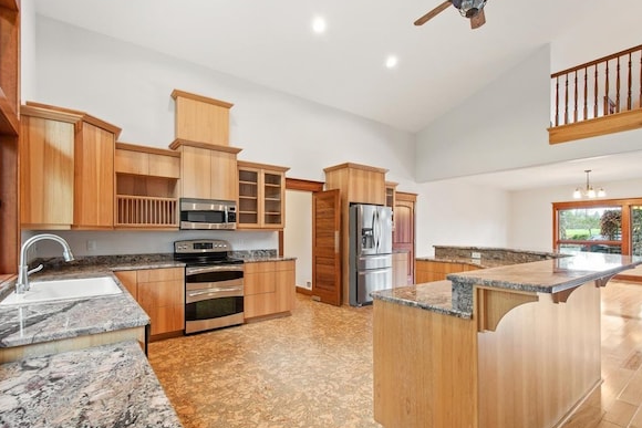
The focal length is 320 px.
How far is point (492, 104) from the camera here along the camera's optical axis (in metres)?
5.92

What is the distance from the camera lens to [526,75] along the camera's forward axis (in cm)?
546

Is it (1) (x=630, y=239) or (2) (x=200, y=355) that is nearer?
(2) (x=200, y=355)

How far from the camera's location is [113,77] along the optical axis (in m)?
3.65

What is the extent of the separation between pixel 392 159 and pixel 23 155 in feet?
19.4

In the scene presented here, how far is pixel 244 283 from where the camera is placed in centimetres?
408

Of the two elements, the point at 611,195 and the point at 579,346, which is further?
the point at 611,195

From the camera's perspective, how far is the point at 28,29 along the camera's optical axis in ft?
8.57

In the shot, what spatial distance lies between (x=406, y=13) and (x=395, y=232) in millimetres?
4023

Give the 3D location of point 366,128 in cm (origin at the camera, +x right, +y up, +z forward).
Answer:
(91, 172, 635)

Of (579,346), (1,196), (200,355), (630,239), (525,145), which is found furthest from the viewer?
(630,239)

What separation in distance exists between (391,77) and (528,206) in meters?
6.69

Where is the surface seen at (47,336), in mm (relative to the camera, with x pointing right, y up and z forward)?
(-992, -443, 1113)

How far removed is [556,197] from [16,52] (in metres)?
10.8

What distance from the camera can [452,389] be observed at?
154cm

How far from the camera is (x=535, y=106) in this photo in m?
5.36

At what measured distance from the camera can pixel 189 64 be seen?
13.8 feet

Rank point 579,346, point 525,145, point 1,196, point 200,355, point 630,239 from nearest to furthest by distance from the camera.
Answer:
point 1,196 → point 579,346 → point 200,355 → point 525,145 → point 630,239

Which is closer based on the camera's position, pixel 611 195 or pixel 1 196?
pixel 1 196

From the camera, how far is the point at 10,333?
3.62ft

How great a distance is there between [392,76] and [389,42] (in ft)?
2.70

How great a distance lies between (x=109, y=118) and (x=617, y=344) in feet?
20.6

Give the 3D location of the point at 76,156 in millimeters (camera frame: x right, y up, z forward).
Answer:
(-2308, 546, 2886)
